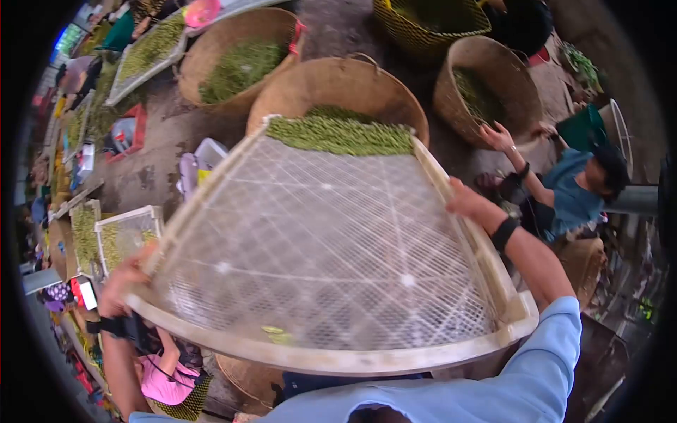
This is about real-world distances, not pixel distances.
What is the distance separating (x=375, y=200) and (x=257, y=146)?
437 mm

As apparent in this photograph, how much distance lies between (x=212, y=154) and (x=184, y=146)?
1.381ft

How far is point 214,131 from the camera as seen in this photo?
1020 millimetres

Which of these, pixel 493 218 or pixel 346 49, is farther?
pixel 346 49

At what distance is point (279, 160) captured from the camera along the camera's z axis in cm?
59.2

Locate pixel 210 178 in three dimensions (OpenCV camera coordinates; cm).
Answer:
(-31.8, -6.9, 44.1)

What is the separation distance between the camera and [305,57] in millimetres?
1005

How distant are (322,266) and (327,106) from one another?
84.9 centimetres

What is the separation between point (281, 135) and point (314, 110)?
1.002 feet

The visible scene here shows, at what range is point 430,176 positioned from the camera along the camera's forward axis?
1.715 ft

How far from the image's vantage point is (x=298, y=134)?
0.697 m

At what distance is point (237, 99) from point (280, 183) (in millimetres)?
417

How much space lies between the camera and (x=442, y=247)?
0.343m

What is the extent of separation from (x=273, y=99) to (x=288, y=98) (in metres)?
0.091

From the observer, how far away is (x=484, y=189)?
110.4 centimetres

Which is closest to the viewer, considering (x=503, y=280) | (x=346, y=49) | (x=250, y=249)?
(x=503, y=280)

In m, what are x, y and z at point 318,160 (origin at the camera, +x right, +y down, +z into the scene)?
(-0.074, -0.137, 0.610)

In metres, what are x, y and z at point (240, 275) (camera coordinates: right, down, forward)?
(-0.159, 0.104, 0.293)

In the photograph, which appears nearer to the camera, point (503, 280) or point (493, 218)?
point (503, 280)

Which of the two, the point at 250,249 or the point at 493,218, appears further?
the point at 250,249

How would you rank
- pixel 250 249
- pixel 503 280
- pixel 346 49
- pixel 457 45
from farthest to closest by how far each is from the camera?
pixel 346 49
pixel 457 45
pixel 250 249
pixel 503 280

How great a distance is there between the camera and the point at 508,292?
0.701 feet

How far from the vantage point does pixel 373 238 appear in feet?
1.216
